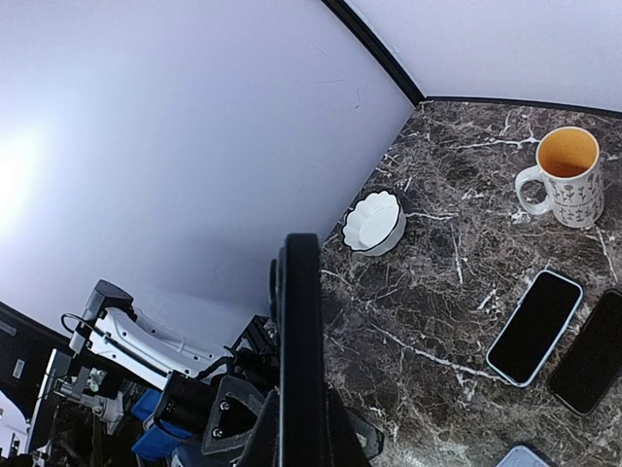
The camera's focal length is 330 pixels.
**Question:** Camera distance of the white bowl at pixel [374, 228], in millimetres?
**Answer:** Roughly 666 millimetres

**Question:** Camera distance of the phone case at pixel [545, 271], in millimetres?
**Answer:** Roughly 367 millimetres

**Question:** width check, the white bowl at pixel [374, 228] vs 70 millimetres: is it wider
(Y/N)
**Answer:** Y

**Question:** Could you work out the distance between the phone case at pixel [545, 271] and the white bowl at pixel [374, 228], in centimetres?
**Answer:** Roughly 35.6 centimetres

